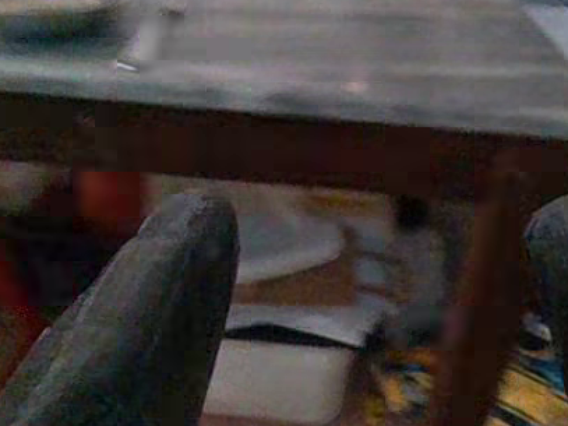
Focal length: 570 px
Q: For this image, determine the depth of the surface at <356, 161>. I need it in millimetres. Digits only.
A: 422
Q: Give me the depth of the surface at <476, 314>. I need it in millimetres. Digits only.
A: 496
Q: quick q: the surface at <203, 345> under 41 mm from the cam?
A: no
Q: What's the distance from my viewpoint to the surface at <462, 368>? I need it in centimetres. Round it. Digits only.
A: 54
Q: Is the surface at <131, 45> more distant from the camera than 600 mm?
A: no
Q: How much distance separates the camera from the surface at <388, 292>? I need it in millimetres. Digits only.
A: 870
